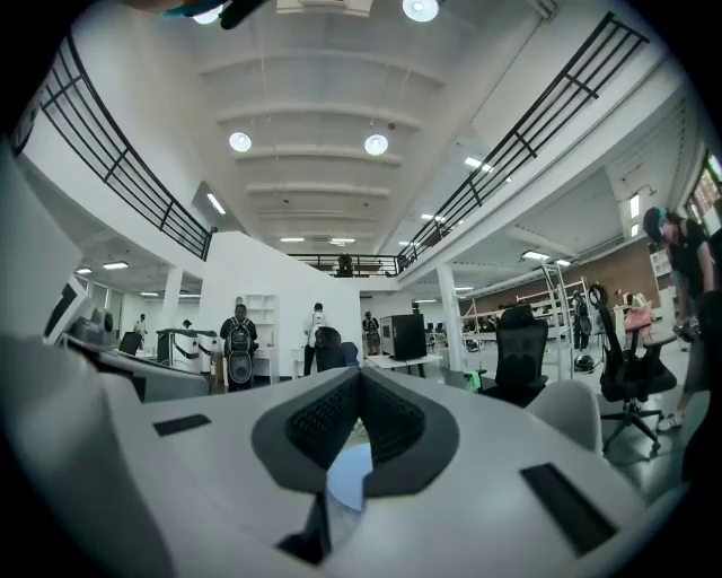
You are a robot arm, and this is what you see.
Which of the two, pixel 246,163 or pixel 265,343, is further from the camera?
I'd go with pixel 246,163.
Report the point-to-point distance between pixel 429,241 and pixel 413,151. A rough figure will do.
Looks like 2.9 meters.
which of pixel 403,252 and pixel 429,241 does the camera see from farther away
Pixel 403,252 is the farther one.
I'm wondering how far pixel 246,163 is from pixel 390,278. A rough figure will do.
Roughly 6.1 meters in a straight line.
